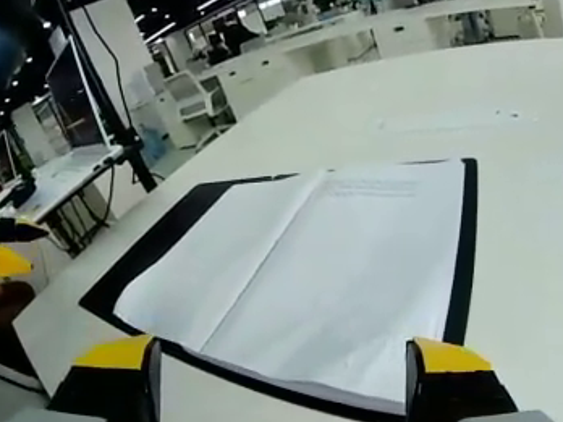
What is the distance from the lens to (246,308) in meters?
0.30

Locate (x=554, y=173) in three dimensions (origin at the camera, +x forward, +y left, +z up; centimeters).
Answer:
(28.5, -29.8, 3.7)

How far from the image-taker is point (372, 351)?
0.21m

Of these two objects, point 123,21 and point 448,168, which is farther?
point 123,21

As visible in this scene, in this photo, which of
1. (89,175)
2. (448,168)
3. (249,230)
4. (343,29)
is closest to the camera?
(448,168)

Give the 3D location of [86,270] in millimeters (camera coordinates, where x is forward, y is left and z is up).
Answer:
(521, 338, -108)

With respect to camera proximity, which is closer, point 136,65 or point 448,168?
point 448,168

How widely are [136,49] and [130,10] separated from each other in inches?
28.31

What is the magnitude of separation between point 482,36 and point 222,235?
4.71m

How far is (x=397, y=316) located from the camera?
0.23 metres

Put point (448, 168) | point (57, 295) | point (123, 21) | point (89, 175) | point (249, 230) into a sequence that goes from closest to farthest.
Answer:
point (448, 168) → point (249, 230) → point (57, 295) → point (89, 175) → point (123, 21)

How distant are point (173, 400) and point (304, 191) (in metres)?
0.30

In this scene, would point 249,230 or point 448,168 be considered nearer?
point 448,168

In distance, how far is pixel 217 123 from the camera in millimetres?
3476

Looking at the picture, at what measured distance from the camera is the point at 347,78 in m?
0.95

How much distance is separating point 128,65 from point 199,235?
4548mm

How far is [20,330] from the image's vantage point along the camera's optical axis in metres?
0.43

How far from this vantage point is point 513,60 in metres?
0.61

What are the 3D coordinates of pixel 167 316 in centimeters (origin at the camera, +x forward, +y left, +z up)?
(33.3, 11.9, -11.1)

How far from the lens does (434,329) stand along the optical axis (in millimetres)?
208

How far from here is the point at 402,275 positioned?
26.3cm

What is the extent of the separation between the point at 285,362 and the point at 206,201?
37.9 centimetres

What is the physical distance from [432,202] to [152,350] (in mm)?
308
